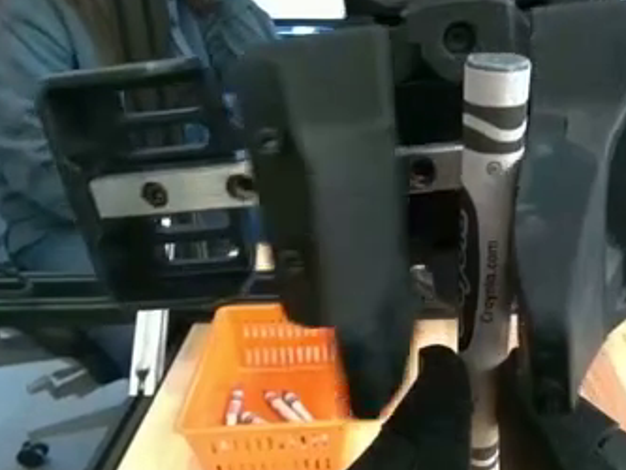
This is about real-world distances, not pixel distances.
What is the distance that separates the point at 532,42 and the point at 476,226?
0.125ft

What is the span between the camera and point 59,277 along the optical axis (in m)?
0.68

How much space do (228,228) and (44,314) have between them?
53.3 centimetres

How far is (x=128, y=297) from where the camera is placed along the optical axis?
0.16 m

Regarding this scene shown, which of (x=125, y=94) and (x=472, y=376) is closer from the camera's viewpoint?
(x=472, y=376)

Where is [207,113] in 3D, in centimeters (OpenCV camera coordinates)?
(-2.3, -2.8, 14.9)

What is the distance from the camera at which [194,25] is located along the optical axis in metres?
1.28

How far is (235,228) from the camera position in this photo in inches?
6.18

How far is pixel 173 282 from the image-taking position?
0.537 ft

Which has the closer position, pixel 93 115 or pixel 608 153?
pixel 608 153

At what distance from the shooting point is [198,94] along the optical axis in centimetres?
15.0

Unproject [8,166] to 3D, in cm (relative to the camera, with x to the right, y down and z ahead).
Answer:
(-51.8, -11.6, 119.3)

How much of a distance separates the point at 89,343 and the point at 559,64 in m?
1.16

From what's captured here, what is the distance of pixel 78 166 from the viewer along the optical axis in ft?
0.50

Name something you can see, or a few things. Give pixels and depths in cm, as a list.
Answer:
- person (49, 47): 116.6 cm
- grey-silver crayon (497, 179): 8.8 cm

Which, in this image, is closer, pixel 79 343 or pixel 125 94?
pixel 125 94

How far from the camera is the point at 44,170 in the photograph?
3.830 ft

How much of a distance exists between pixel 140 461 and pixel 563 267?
17.07 inches
